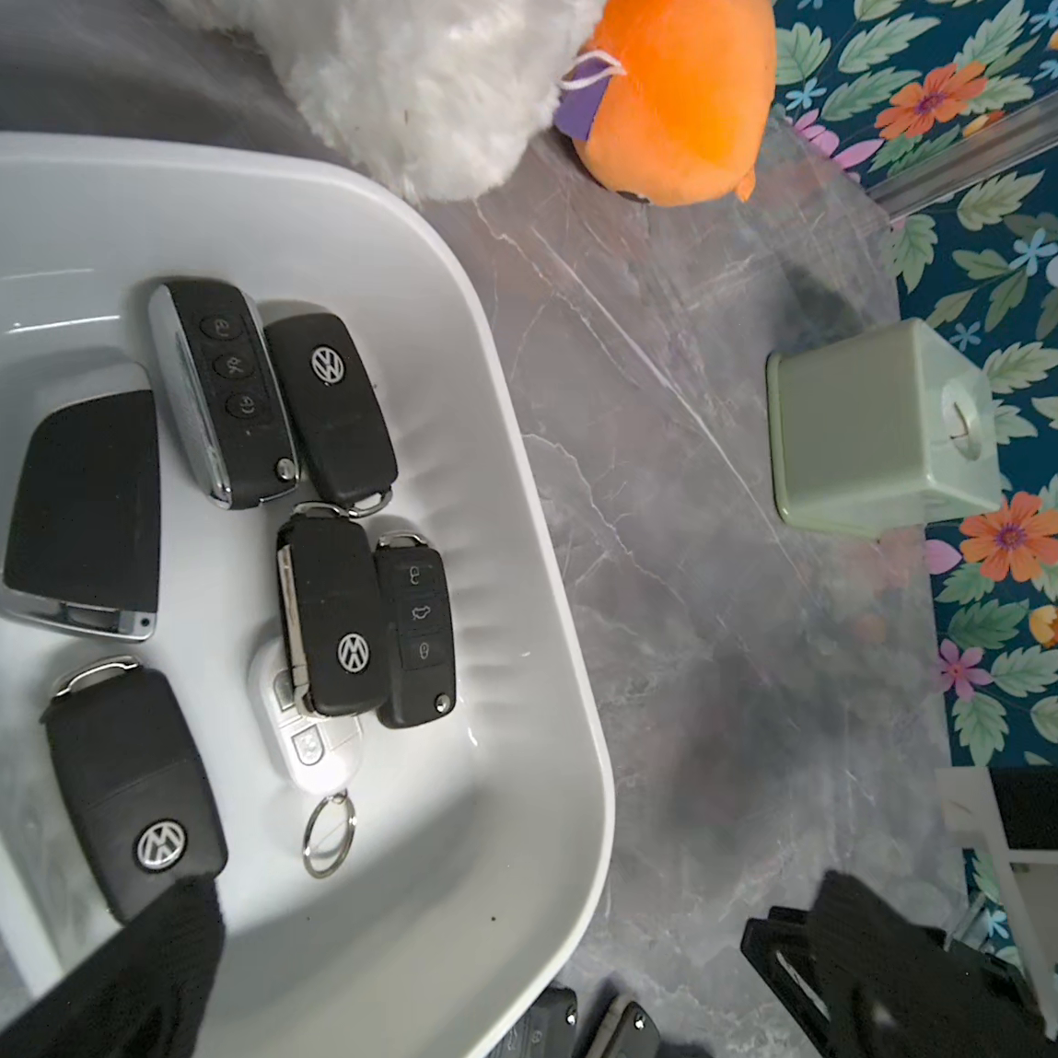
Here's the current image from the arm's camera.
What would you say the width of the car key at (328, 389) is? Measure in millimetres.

31

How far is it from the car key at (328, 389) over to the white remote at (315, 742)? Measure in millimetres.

116

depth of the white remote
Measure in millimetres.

211

